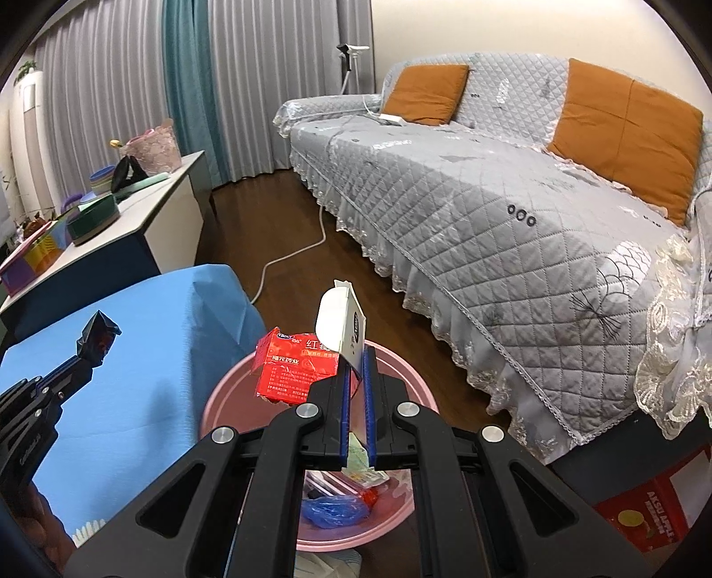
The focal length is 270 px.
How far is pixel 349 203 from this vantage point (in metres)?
0.849

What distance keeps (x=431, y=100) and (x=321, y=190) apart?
2.293 ft

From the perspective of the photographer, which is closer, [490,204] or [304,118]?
[490,204]

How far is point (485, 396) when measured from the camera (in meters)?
0.521

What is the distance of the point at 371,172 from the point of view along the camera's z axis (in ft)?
2.096

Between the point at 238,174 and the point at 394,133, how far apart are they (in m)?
1.662

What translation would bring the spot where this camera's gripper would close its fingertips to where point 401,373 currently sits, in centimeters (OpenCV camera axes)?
(5.0, 5.6, 16.7)

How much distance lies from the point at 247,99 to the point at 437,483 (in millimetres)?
2341

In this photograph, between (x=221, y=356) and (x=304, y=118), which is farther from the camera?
(x=304, y=118)

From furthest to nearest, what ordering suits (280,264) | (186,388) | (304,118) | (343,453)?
(304,118) → (280,264) → (186,388) → (343,453)

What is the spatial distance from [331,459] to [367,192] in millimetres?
708

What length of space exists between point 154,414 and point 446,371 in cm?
57.0

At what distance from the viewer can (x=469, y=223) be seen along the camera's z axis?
0.392 meters

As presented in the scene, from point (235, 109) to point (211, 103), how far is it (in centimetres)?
20.8

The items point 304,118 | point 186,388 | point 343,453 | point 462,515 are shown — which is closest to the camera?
point 462,515

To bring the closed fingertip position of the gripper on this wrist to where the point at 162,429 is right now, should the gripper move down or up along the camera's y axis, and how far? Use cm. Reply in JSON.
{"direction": "down", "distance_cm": 9.9}

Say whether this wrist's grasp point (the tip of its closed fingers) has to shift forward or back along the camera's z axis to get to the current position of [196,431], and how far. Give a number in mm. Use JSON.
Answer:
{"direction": "forward", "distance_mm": 76}

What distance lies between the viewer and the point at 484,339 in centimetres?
43.1

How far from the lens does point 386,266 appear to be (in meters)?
0.731

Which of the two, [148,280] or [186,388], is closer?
[186,388]

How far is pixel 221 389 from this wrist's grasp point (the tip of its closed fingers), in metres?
0.222

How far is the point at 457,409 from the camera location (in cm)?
50.9

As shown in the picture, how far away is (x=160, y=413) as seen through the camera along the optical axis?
20.6 cm

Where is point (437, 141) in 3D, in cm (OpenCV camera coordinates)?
(21.6, -40.0, 62.6)

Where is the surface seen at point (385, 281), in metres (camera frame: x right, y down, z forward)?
(0.093, -0.034, 0.864)

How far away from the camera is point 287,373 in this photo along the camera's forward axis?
14.4 cm

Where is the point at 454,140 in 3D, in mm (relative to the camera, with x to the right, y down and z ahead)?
(283, -437, 664)
